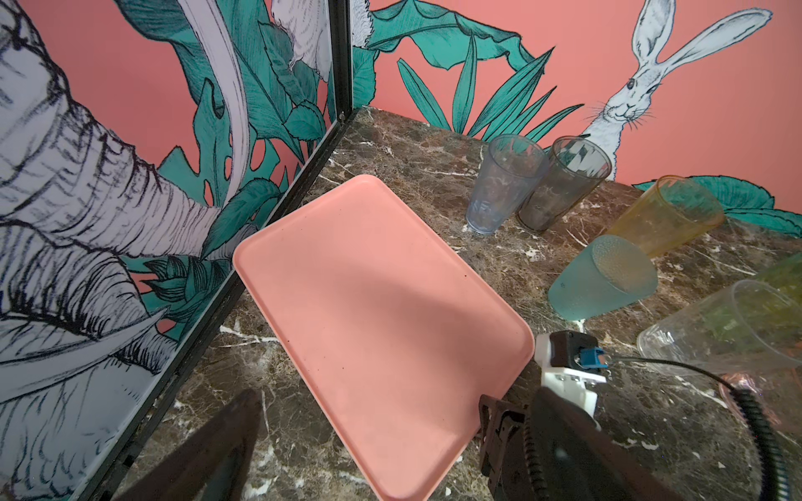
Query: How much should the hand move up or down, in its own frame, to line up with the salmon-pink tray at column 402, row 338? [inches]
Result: 7.6 in down
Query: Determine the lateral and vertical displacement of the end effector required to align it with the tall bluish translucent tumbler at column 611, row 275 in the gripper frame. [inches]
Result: 10.3 in right, 3.7 in down
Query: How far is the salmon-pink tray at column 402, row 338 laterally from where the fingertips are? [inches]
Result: 0.7 in right
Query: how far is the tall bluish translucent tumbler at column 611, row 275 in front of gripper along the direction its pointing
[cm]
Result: 21.4 cm
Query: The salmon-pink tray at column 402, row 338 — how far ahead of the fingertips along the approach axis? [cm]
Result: 22.5 cm
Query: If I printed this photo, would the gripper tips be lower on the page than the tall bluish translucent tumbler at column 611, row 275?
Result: yes
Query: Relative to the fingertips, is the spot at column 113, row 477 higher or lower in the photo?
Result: lower
